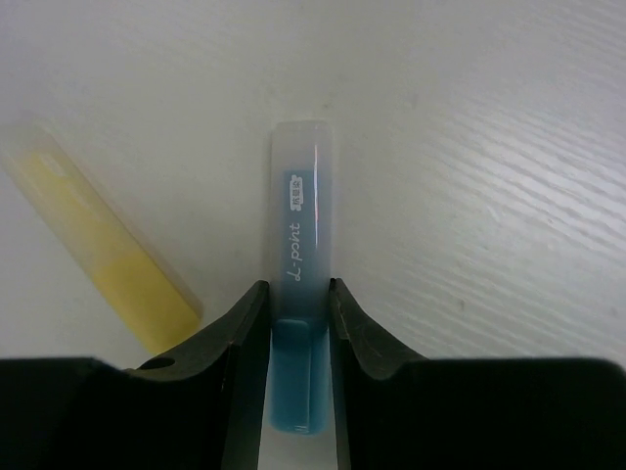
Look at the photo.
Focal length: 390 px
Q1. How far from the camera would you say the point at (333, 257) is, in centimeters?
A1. 15.2 cm

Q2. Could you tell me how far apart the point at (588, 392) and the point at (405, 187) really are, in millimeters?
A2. 121 mm

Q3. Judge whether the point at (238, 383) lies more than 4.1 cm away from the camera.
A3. yes

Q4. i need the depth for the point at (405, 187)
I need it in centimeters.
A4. 14.7 cm

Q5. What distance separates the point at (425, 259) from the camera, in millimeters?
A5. 146 mm

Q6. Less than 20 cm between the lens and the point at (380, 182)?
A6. yes

